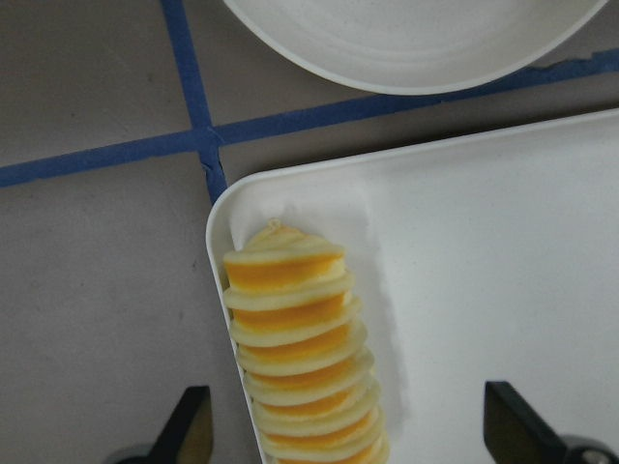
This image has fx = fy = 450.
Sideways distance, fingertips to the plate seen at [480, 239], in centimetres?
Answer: right: 7.4
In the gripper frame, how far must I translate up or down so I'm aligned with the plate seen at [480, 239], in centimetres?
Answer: up: 4.6
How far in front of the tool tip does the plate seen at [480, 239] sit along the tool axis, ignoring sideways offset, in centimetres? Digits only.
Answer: 7.5
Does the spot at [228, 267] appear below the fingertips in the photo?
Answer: no
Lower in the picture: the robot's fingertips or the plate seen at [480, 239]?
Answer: the robot's fingertips
